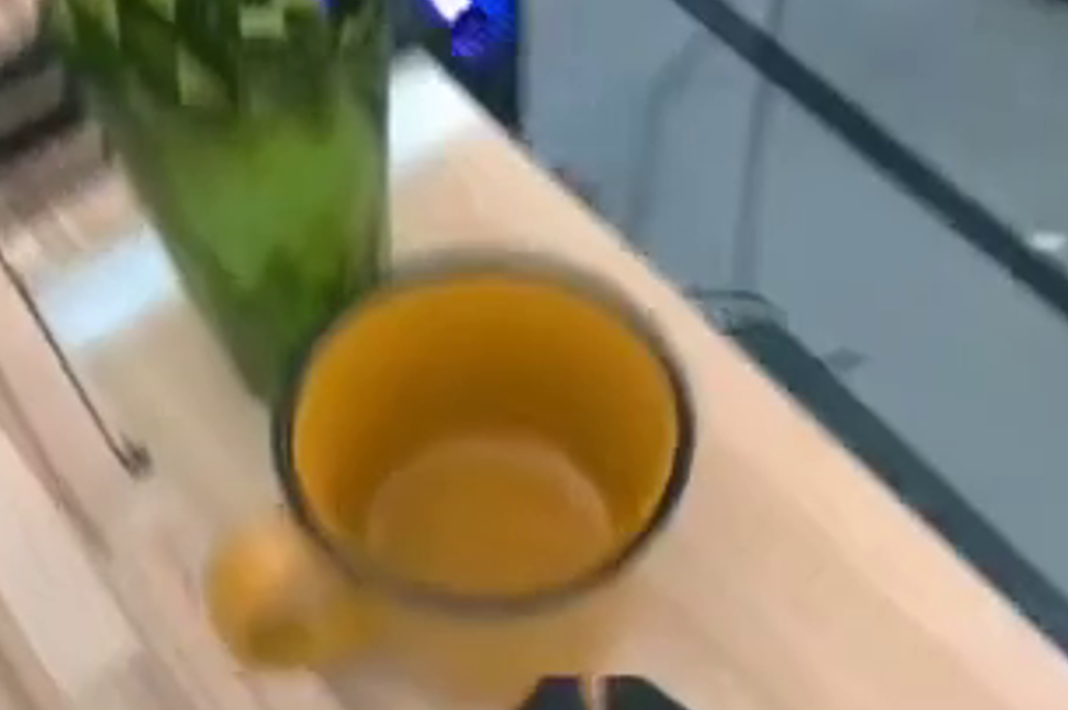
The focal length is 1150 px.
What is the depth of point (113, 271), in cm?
62.9
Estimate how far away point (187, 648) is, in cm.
53.3
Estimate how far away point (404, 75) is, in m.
0.495
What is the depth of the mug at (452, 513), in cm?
35.6
